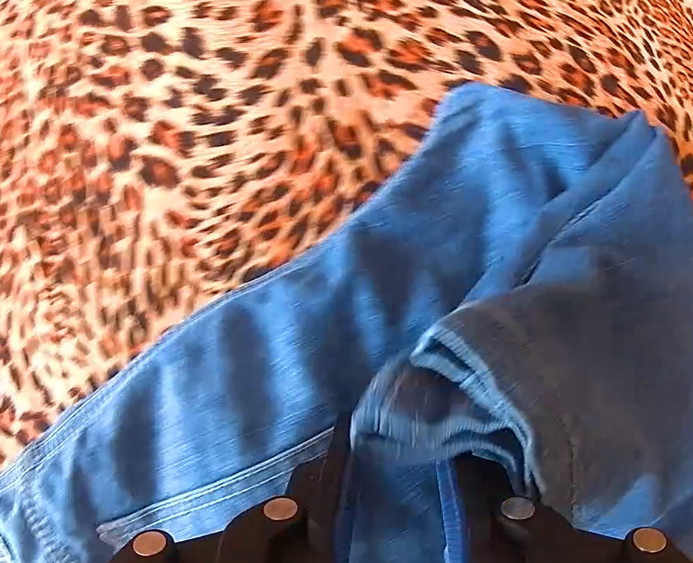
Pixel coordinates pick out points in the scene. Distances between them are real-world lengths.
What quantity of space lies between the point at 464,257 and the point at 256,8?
157mm

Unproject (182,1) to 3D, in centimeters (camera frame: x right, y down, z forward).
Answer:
(-8.8, -14.4, 18.1)

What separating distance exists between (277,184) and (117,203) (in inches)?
2.84

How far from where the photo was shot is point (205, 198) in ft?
0.572

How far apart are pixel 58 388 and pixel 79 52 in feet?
0.545

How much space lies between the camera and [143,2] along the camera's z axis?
0.179 meters

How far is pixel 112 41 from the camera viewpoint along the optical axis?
0.176 metres

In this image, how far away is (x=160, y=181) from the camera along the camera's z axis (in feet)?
0.568

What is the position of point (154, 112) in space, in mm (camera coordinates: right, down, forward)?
(-89, -77, 175)

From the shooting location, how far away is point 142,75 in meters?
0.176

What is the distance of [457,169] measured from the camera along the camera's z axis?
17.9 centimetres

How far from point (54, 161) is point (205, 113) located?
79mm

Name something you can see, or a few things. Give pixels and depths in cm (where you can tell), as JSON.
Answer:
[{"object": "leopard-print cover", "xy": [135, 61], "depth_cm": 17.6}, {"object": "blue pants", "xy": [306, 359]}]

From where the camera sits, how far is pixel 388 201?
0.175 meters

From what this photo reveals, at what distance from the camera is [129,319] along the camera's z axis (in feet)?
0.550
